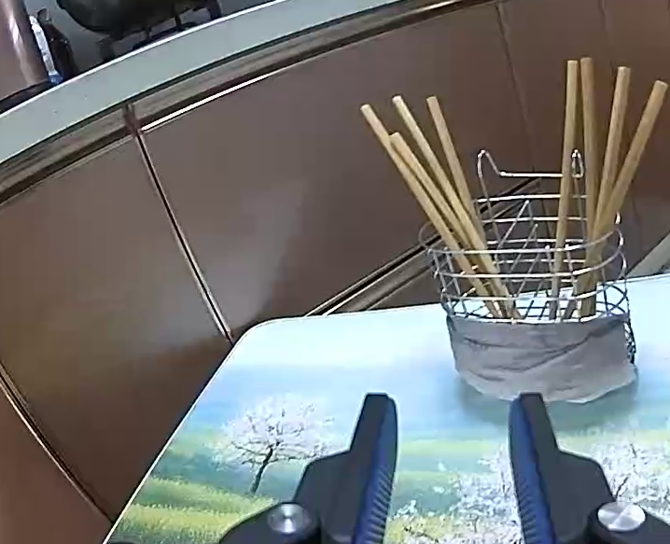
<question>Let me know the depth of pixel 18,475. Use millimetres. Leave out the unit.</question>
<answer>567</answer>
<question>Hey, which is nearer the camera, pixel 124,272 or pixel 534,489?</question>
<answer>pixel 534,489</answer>
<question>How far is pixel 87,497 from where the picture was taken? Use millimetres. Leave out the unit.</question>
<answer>619</answer>
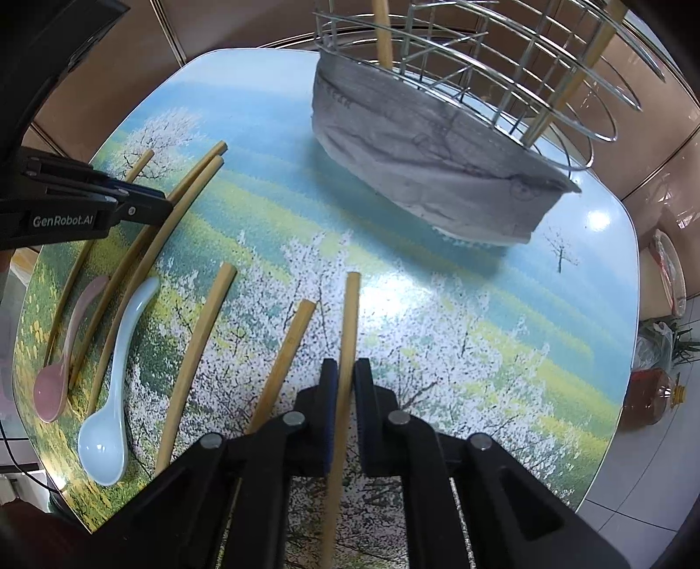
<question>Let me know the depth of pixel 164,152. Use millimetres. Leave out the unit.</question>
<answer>169</answer>
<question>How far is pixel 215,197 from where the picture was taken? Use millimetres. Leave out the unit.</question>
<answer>154</answer>
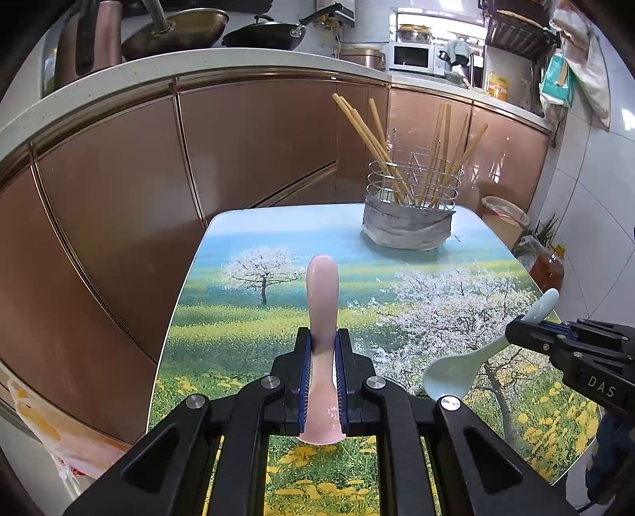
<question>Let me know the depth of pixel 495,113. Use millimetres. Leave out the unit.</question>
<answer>779</answer>
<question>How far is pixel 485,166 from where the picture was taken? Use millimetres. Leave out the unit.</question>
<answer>980</answer>
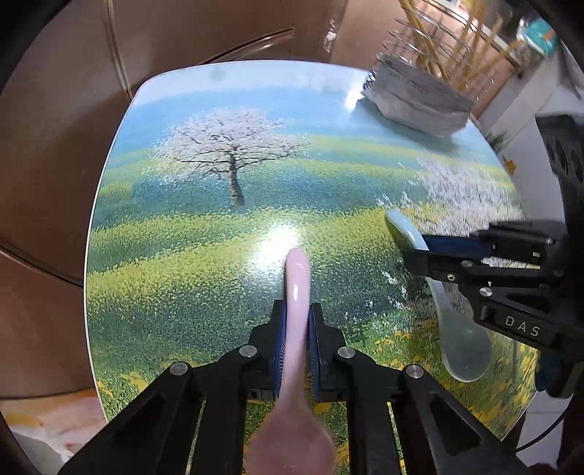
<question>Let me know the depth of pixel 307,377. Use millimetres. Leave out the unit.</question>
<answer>114</answer>
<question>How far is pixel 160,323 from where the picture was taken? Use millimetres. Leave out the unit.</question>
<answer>112</answer>
